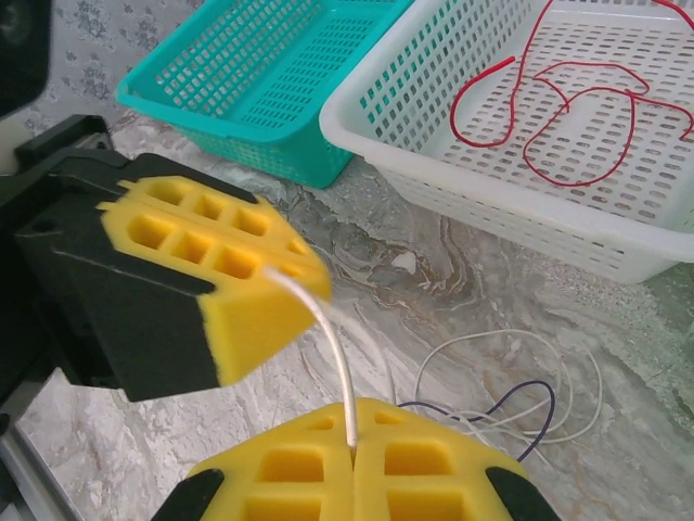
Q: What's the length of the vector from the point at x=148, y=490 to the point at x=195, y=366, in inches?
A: 10.1 in
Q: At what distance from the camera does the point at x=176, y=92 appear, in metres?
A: 0.465 m
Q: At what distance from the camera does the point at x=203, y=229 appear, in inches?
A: 4.5 in
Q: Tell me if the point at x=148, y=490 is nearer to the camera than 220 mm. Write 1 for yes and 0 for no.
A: 0
